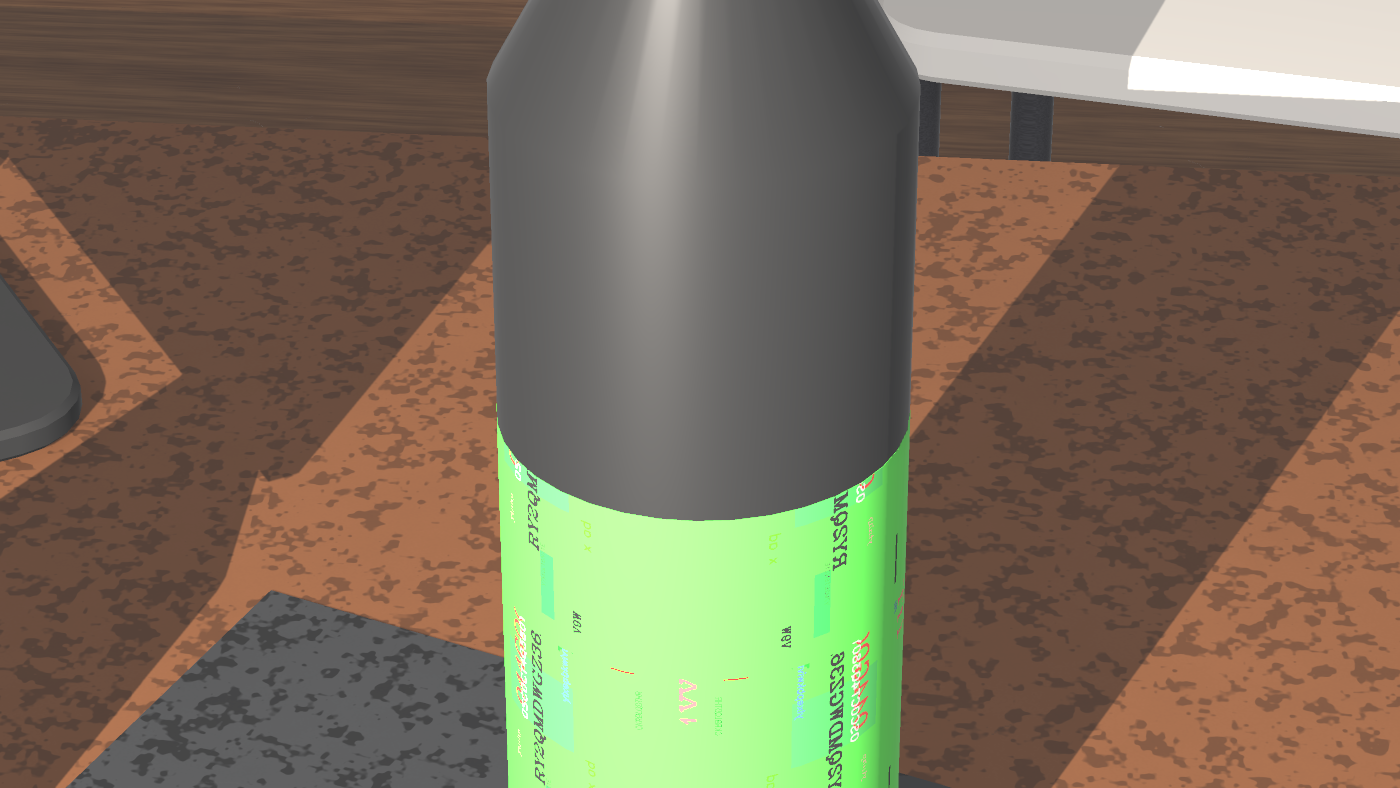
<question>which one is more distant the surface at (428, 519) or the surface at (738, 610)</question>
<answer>the surface at (428, 519)</answer>
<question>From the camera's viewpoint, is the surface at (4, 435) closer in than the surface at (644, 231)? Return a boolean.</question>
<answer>false</answer>
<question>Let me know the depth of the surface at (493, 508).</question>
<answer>108.8 centimeters</answer>
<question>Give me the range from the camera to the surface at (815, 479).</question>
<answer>80.2 centimeters</answer>
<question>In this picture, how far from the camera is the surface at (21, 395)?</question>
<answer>112.0 centimeters</answer>
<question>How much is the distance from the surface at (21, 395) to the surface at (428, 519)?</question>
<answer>12.9 centimeters</answer>
